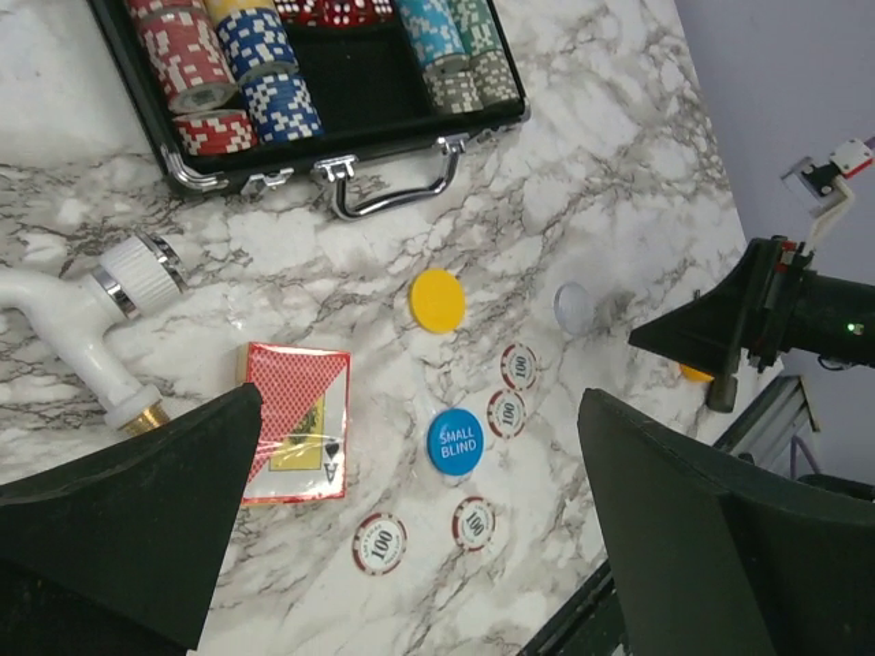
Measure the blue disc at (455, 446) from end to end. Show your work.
Real size ≈ 4.9 cm
Edges: (455, 409), (455, 474)
Apparent size = 474 − 409 = 65 px
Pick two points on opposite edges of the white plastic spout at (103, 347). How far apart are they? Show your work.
Real size ≈ 7.6 cm
Edges: (87, 275), (122, 425)
Apparent size = √((122 − 87)² + (425 − 275)²) = 154 px
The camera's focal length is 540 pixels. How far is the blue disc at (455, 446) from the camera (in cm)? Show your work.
Depth = focal length × real size / apparent size = 540 × 4.9 / 65 = 40.7 cm
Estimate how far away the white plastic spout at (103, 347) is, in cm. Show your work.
Depth = focal length × real size / apparent size = 540 × 7.6 / 154 = 26.6 cm
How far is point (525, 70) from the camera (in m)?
0.512
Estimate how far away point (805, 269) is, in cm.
37.2
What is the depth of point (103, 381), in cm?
26.2
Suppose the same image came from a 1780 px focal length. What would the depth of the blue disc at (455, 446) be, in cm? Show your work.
Depth = focal length × real size / apparent size = 1780 × 4.9 / 65 = 134.2 cm
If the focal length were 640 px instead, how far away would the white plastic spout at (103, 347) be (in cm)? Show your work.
Depth = focal length × real size / apparent size = 640 × 7.6 / 154 = 31.6 cm
